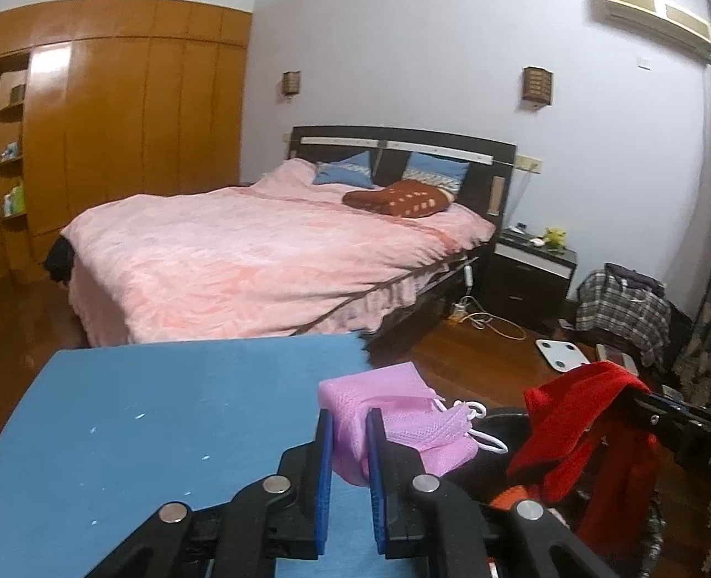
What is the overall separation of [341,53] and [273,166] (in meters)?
1.32

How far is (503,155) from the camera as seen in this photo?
6.284ft

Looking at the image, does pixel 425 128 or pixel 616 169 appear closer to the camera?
pixel 616 169

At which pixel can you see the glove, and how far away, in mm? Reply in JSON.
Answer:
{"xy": [562, 423], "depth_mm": 150}

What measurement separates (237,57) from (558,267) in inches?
139.57

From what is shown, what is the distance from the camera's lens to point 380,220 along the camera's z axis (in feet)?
4.92

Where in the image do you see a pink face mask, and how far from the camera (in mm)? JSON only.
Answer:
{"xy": [393, 425], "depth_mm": 124}

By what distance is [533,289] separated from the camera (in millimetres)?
1706

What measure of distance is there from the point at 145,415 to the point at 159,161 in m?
3.12

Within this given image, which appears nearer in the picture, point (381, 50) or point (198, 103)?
point (381, 50)

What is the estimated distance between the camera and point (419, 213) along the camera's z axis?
1.70 metres

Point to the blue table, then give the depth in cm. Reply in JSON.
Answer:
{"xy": [155, 429], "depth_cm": 34.6}

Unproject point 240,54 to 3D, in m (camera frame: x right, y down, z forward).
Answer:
(-1.188, -2.571, 2.856)

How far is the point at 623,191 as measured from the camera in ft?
5.01

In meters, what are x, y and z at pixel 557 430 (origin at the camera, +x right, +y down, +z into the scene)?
(0.113, 0.074, 0.150)

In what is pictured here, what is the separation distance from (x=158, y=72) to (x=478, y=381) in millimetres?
3478

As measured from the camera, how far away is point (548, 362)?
4.807ft

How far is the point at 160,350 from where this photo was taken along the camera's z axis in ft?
1.64

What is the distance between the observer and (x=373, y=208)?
66.29 inches

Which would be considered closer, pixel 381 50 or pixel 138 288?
pixel 138 288
